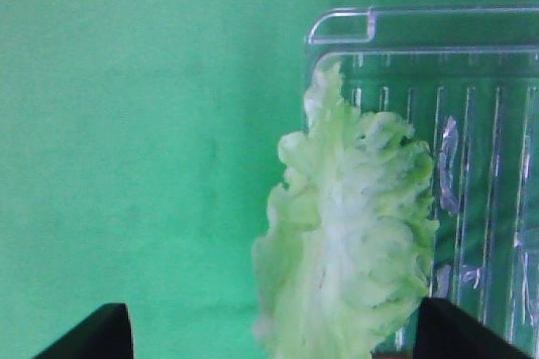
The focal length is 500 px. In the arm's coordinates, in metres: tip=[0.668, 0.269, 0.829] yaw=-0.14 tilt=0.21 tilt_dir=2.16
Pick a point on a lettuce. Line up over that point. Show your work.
Lettuce: pixel (344, 253)
Going straight down, the gripper lands at: (278, 309)
Gap right in the image ~ 0.020 m
Gap up in the image ~ -0.001 m
Image right, in the arm's axes = (cos(yaw), sin(yaw)) = (cos(-0.14), sin(-0.14)) = (0.990, -0.140)
Image up, in the arm's axes = (-sin(yaw), cos(yaw)) = (0.140, 0.990)
Move = gap right * image right + gap up * image up = 0.020 * (0.990, -0.140) + (-0.001) * (0.140, 0.990) = (0.020, -0.004) m
Target = tip + move = (0.668, 0.269) + (0.020, -0.004) = (0.688, 0.265) m
Distance to move = sqrt(0.020**2 + (-0.004)**2) = 0.02040 m
Lined up to begin with (within 0.02 m)? 0.02040 >= 0.02, so no
